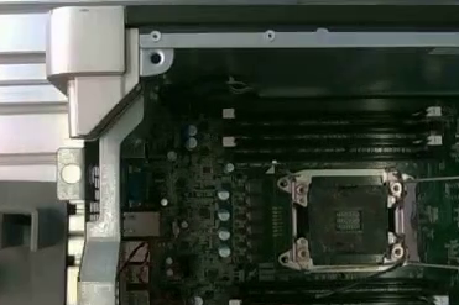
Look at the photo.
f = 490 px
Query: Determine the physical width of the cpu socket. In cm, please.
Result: To grasp the cpu socket, the gripper must open about 8.0 cm.
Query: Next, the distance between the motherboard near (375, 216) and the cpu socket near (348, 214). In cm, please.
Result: Taking depth into account, the motherboard near (375, 216) and the cpu socket near (348, 214) are 2.0 cm apart.
